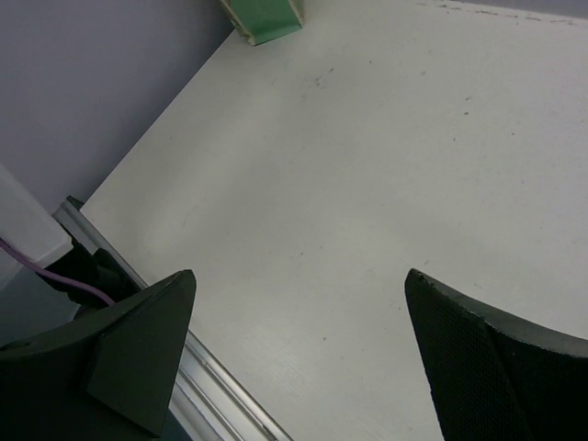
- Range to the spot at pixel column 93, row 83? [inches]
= 27.4
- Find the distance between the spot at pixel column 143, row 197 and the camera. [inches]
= 27.2
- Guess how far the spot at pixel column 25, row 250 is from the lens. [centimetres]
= 43.7
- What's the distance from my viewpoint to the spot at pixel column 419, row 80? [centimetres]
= 57.1
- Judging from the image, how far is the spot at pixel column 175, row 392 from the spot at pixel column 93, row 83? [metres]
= 0.594
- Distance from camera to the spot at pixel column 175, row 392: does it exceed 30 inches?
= no
